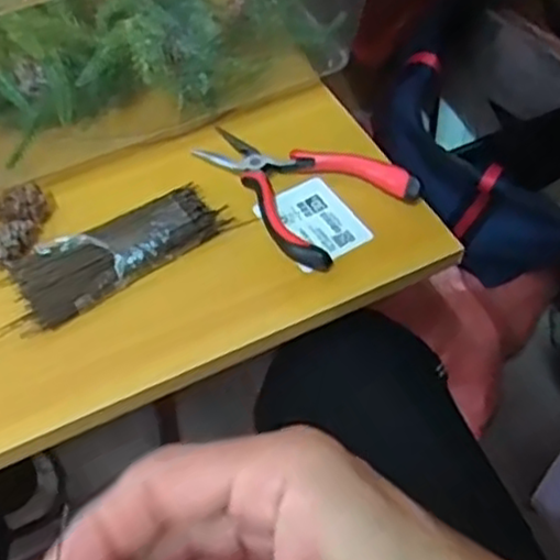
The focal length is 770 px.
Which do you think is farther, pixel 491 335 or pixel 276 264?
pixel 491 335

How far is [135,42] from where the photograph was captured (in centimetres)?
45.4

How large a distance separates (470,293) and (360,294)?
0.415 meters

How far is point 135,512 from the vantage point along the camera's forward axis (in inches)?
8.52

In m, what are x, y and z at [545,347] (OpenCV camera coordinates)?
(0.348, 0.088, 1.016)

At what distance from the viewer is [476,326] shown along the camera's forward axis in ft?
2.744

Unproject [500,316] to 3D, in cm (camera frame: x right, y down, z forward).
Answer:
(24.1, 3.9, 84.5)

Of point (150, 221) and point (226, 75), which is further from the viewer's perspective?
point (226, 75)

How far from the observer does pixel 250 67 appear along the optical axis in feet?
1.637

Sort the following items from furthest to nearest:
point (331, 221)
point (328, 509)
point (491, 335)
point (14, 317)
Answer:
point (491, 335) → point (331, 221) → point (14, 317) → point (328, 509)

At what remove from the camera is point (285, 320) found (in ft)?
1.446

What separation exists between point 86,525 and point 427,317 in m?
0.664

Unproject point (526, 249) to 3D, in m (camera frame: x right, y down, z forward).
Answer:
(0.235, -0.029, 0.734)

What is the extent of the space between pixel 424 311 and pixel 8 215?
51.0 cm

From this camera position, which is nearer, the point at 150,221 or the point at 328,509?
the point at 328,509

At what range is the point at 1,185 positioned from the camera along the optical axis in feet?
1.542

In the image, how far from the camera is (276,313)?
1.445ft

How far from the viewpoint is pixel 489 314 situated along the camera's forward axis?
2.746 ft

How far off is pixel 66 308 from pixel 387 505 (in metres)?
0.257

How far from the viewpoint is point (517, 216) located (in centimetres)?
65.6

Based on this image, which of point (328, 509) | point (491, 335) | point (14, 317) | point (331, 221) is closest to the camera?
point (328, 509)

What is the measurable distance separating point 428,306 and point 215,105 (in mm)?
413

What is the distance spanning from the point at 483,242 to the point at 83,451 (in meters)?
0.508
